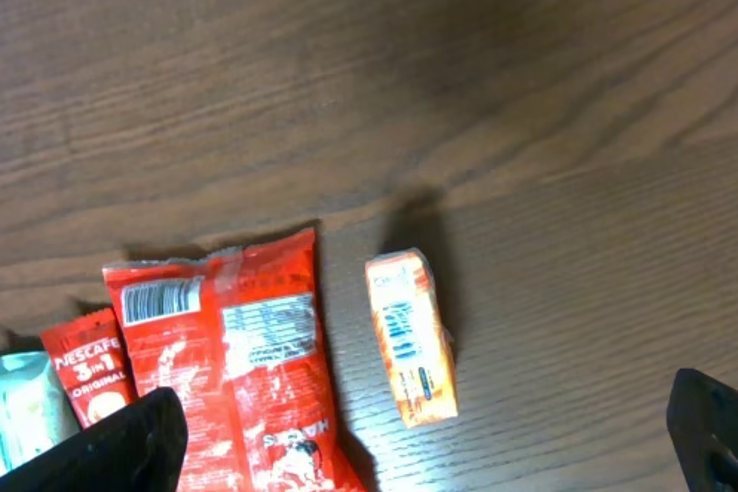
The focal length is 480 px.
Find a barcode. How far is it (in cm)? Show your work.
Pixel: (159, 299)
Edges: (159, 282), (166, 317)
Apparent span = sqrt((166 - 159)^2 + (317 - 282)^2) = 36 px
Physical span: about 1.9 cm
Depth = focal length * physical span / apparent span = 480 * 1.9 / 36 = 25.3 cm
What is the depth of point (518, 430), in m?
0.26
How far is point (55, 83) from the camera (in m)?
0.26
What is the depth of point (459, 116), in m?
0.26
